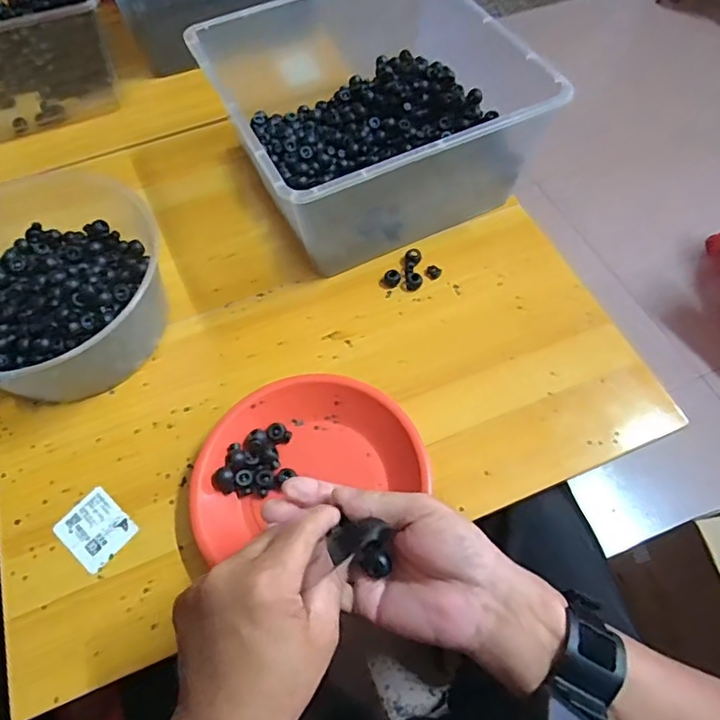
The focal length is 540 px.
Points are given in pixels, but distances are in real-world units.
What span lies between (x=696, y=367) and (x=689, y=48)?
1081 mm

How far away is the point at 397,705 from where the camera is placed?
0.805 meters

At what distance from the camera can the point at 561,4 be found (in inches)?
64.38

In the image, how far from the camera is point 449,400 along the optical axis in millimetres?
513

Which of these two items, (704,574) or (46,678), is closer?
(46,678)

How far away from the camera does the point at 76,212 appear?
593 mm

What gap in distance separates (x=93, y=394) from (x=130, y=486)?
0.107 meters

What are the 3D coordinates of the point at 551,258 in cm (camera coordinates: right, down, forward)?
(20.6, -10.9, 57.9)

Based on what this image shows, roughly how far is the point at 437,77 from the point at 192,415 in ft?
1.520

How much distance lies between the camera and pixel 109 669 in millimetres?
413

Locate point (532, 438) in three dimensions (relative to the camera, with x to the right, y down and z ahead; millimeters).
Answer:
(157, 72, 491)

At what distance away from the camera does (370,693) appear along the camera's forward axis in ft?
2.648

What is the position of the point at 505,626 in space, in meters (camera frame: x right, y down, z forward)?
(0.084, 0.154, 0.311)

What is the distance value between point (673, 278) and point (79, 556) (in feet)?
3.930

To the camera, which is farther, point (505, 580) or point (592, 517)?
point (592, 517)

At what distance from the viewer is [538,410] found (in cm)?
50.3

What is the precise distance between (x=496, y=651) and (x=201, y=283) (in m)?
0.448

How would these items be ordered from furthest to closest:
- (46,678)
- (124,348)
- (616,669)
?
(124,348), (46,678), (616,669)

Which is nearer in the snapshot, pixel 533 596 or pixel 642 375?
pixel 533 596

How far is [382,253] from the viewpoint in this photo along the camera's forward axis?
58.4cm

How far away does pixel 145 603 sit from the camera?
0.432m

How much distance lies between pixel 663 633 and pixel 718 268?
74.7cm

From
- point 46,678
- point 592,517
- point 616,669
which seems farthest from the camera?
point 592,517
